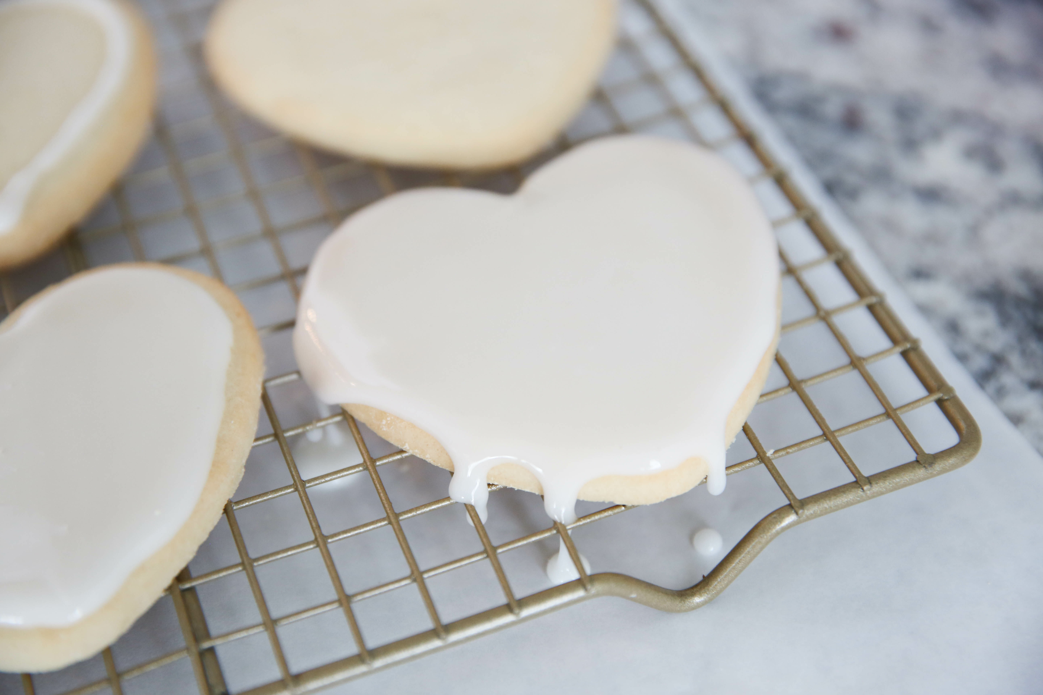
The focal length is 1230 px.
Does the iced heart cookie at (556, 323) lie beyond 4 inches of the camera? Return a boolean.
true
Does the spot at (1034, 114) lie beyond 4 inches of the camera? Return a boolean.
true
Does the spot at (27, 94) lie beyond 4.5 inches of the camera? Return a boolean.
true
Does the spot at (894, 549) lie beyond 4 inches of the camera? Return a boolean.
true
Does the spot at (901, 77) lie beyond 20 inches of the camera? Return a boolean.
false
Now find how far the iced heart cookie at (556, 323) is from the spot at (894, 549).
64 millimetres
